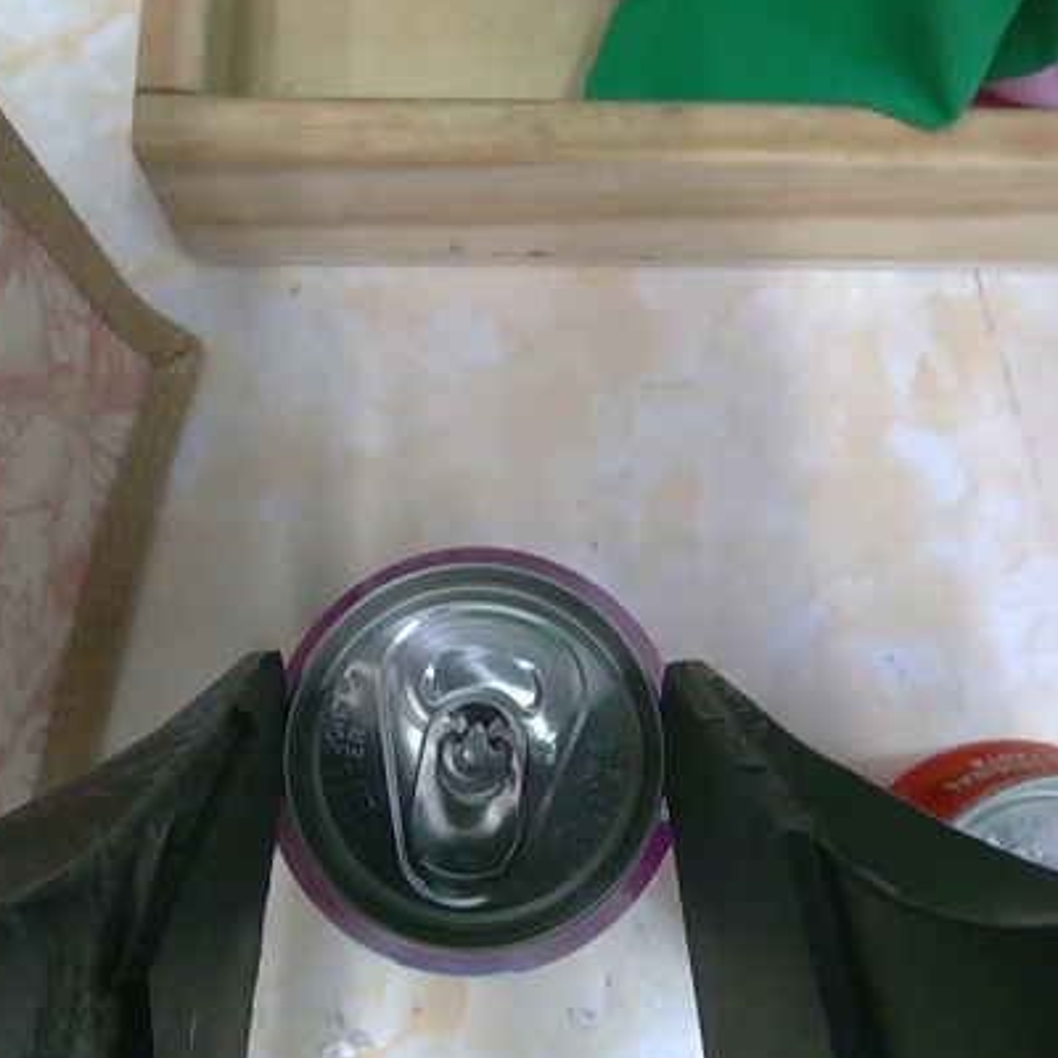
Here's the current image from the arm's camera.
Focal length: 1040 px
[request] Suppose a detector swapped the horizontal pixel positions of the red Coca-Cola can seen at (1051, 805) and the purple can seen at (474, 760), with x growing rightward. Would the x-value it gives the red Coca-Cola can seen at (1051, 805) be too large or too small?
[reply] too small
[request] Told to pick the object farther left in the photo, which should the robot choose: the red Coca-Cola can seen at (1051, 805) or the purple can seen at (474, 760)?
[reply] the purple can
